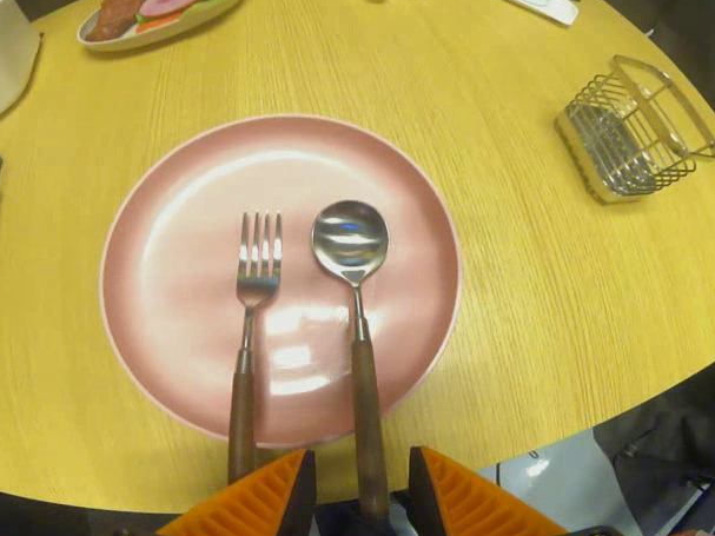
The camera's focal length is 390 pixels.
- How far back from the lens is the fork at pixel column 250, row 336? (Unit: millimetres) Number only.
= 196
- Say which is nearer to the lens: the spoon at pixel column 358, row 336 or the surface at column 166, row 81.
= spoon at pixel column 358, row 336
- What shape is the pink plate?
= The pink plate is round.
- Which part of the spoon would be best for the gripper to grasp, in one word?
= Handle
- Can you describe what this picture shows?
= A gripper with orange fingers is over a yellowish wooden table, where two utensils with brown handles rest on a pink plate near a small wire basket and a dish of food.
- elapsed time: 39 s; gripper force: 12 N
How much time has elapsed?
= 39 seconds
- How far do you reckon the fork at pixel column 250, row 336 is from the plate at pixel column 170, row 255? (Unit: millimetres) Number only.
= 76
